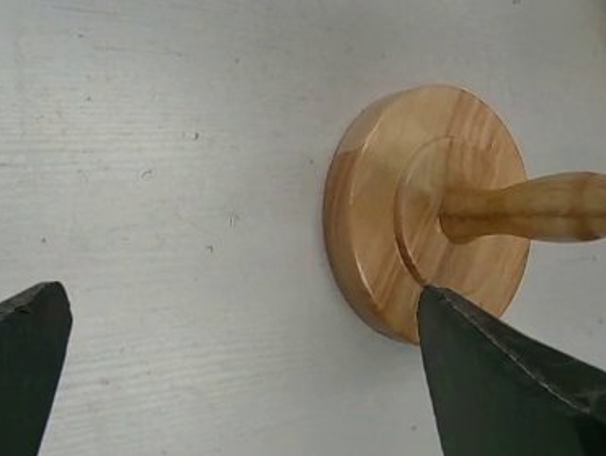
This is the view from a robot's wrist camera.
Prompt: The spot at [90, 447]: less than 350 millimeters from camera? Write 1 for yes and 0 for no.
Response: 1

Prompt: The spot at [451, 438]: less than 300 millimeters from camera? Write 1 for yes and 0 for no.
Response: 1

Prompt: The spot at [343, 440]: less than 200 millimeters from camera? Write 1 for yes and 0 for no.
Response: 0

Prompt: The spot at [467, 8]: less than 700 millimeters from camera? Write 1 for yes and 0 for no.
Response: 1

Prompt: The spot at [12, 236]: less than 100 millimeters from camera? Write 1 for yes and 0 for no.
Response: 0

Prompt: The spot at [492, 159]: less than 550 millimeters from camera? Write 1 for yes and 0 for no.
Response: 1

